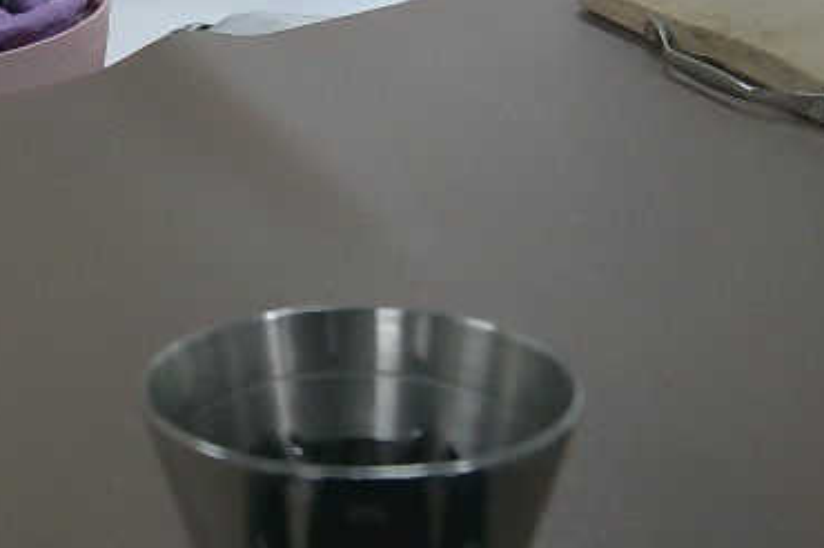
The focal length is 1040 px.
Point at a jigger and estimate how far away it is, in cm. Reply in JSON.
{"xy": [319, 431], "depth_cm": 18.5}
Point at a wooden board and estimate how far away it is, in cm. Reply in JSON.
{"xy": [744, 7], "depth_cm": 51.7}
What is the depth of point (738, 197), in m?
0.394
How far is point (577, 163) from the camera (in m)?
0.427
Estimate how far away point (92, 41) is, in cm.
66.1
